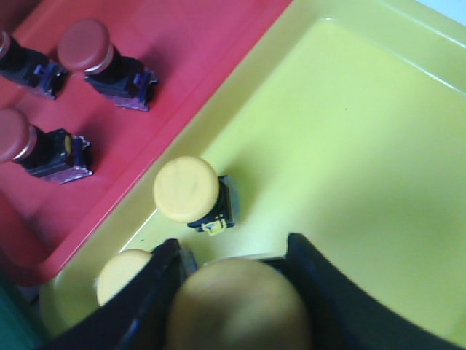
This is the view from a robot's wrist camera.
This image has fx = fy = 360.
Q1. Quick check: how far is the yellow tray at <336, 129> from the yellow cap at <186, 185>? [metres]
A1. Approximately 0.125 metres.

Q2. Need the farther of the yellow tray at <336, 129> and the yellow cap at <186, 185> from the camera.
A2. The yellow tray.

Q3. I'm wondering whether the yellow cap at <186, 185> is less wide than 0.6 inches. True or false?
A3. False.

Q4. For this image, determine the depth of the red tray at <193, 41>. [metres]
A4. Approximately 0.308 metres.

